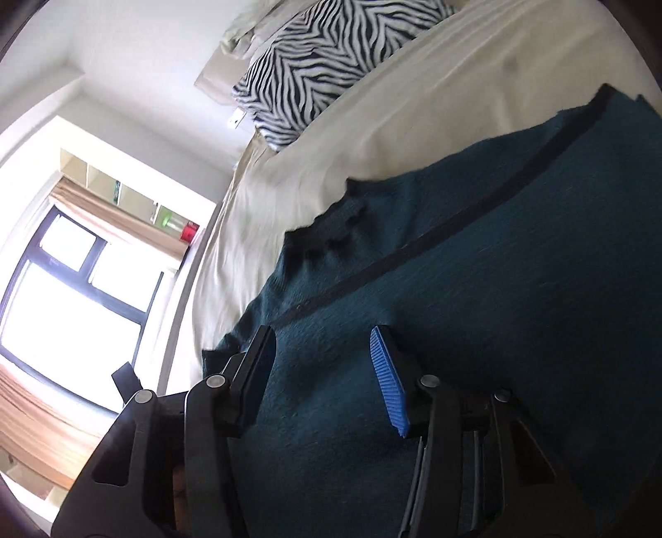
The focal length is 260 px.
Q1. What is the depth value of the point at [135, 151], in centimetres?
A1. About 140.6 centimetres from the camera.

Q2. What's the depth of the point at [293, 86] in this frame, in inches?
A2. I'd say 19.1 inches.

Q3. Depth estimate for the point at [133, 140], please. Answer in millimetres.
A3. Looks like 1409 millimetres.

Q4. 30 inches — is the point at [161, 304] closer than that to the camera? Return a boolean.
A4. False

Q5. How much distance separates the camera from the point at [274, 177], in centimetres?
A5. 48.1 centimetres.

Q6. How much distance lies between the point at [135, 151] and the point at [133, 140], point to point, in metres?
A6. Estimated: 0.131 metres.

